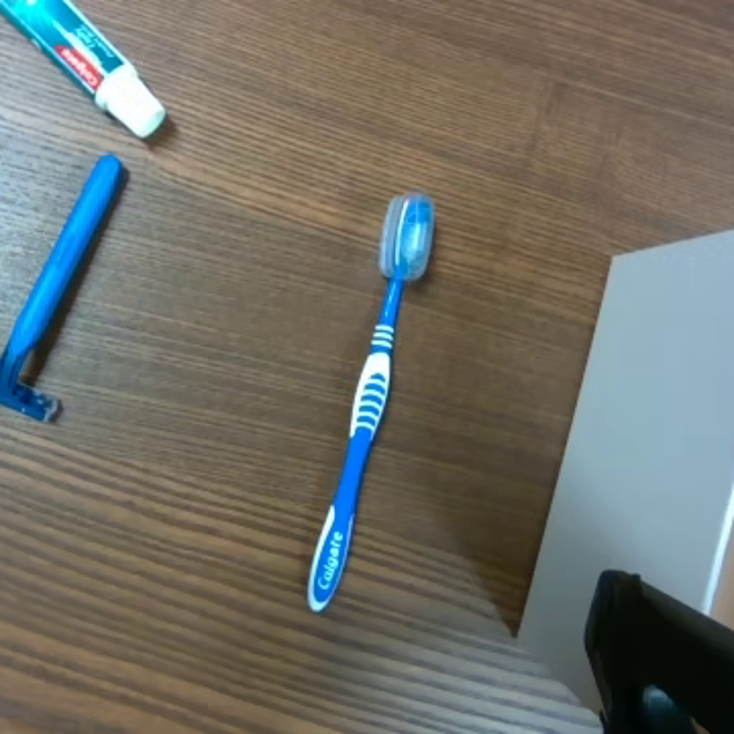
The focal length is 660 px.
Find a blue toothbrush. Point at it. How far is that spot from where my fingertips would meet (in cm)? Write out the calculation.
Where the fingertips would meet: pixel (266, 603), depth ≈ 9.5 cm
Blue toothbrush: pixel (406, 231), depth ≈ 27.4 cm
Forward = object depth - fingertip depth = 27.4 - 9.5 = 17.9 cm
Right of the fingertips ≈ 5.6 cm
Down from the fingertips ≈ -9.1 cm
Distance = √(forward² + right² + down²) = √(17.9² + 5.6² + (-9.1)²) = 20.8 cm
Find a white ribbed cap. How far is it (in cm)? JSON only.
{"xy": [125, 98], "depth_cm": 26.5}
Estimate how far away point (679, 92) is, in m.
0.308
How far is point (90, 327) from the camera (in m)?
0.284
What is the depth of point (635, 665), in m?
0.083
